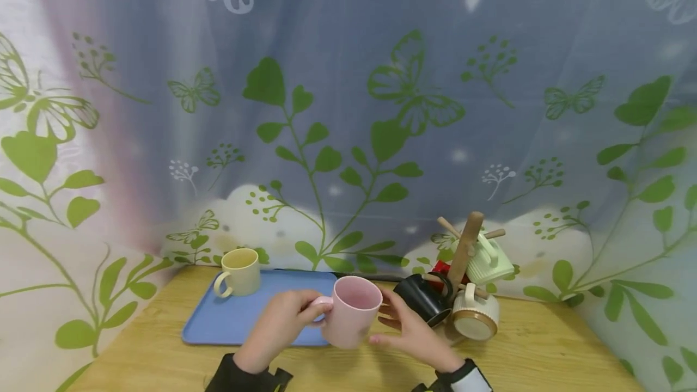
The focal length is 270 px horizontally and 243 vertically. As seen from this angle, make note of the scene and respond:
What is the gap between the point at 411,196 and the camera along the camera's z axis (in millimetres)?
546

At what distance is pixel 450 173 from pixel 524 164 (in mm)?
124

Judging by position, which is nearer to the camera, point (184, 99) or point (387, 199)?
point (184, 99)

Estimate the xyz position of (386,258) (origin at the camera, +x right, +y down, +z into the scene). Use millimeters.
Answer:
(94, 171, 681)

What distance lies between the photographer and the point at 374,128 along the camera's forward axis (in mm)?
477

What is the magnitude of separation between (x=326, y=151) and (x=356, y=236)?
9.13 inches

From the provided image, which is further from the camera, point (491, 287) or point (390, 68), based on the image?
point (491, 287)

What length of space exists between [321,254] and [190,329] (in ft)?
1.015

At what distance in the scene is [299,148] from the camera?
1.666 feet

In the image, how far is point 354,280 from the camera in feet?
1.452

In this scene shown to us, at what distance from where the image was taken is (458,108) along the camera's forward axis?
442 millimetres

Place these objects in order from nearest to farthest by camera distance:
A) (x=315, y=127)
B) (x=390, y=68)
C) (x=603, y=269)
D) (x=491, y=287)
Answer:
(x=390, y=68) → (x=315, y=127) → (x=603, y=269) → (x=491, y=287)

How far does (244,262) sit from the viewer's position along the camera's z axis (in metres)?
0.637

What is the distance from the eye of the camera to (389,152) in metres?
0.498

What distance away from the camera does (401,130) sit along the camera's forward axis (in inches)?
18.66

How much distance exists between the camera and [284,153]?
524mm

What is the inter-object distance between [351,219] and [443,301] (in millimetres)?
260

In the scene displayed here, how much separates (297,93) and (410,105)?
0.189 metres

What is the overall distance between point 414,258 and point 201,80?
0.584m

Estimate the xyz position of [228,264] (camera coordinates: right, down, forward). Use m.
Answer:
(-0.276, 0.175, 0.632)

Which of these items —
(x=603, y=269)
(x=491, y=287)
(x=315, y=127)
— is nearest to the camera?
(x=315, y=127)

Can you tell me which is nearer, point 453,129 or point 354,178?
point 453,129

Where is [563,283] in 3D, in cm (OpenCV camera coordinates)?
(47.6, 21.4, 60.8)
